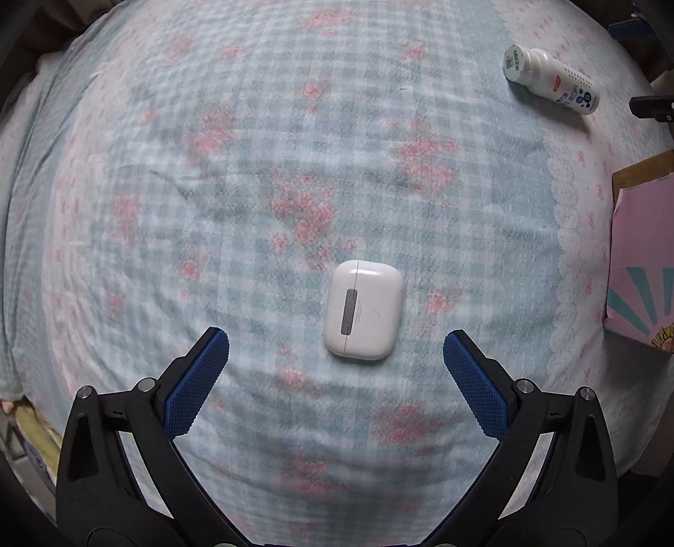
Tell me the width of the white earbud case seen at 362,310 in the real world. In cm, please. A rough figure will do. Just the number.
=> 5
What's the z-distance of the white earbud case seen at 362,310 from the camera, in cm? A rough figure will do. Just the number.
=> 15
